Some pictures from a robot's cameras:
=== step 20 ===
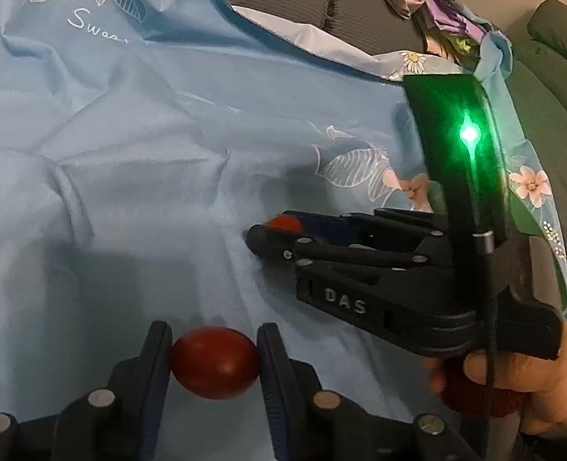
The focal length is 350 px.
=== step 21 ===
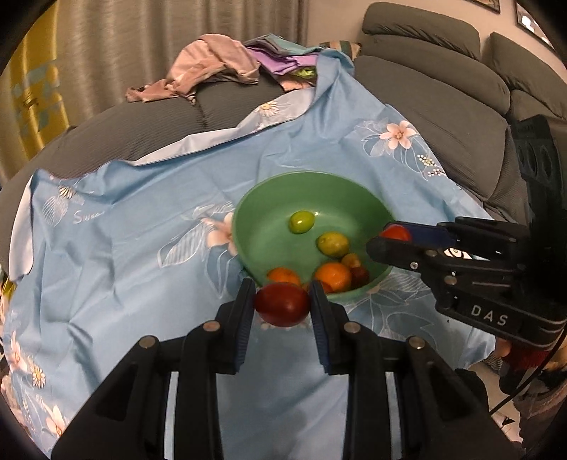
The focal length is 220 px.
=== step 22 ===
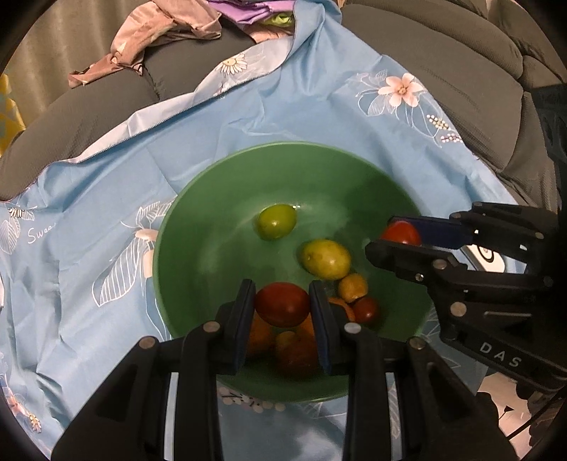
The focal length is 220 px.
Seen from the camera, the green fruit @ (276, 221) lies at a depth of 0.209 metres.
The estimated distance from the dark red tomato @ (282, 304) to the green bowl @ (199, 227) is 0.116 metres.
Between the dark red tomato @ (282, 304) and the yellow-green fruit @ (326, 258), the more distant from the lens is the yellow-green fruit.
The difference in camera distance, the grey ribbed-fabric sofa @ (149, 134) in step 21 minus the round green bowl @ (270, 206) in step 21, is 0.095 metres.
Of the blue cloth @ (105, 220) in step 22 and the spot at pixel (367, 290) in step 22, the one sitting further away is the blue cloth @ (105, 220) in step 22.
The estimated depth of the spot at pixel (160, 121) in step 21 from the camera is 0.430 metres.
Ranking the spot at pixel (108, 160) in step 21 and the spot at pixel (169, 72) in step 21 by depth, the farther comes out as the spot at pixel (169, 72) in step 21.
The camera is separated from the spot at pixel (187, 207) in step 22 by 0.168 metres.
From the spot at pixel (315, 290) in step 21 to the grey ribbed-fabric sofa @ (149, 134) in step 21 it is 0.538 metres.
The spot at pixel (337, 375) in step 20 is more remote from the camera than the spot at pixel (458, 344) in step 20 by 0.079 metres.
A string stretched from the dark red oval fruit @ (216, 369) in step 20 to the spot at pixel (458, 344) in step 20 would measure 0.087 metres.
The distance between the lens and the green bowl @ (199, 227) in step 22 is 0.184 metres.
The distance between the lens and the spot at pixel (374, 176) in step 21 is 0.444 metres.
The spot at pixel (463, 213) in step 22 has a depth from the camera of 0.102 metres.
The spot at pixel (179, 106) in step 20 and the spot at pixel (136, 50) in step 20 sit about 0.162 metres from each other.
